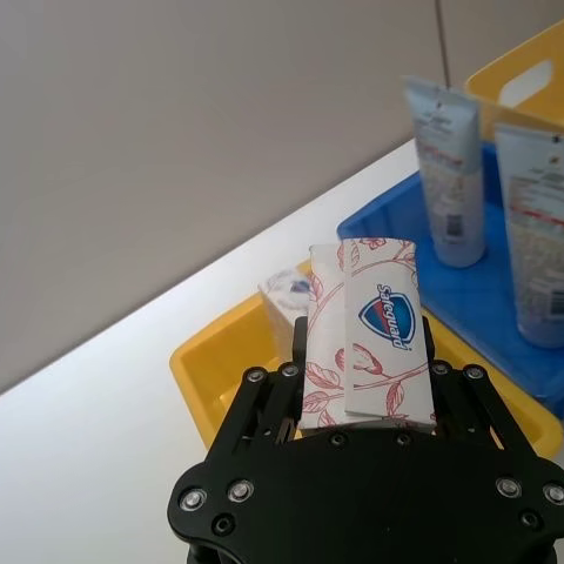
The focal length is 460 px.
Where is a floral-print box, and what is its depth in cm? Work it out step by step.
Location: (366, 367)
Edge pixels: (308, 333), (423, 335)
Size in the image = √((423 - 308)² + (335 - 333)²) = 115 px
Real size ≈ 3.5 cm
Depth = focal length × real size / size in the image = 460 × 3.5 / 115 = 14.0 cm
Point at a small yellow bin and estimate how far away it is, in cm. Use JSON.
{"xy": [209, 364], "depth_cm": 37.4}
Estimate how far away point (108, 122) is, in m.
0.41
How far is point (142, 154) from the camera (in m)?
0.45
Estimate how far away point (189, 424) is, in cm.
39.1
